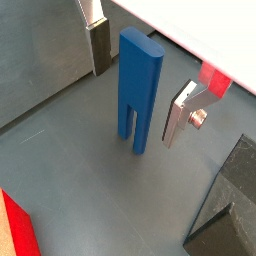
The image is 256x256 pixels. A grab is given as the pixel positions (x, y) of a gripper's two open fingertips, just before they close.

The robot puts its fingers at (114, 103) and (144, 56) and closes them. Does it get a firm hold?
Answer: Yes

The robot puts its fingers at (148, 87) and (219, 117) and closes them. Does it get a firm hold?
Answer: No

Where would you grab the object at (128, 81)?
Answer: [[117, 53], [163, 122]]

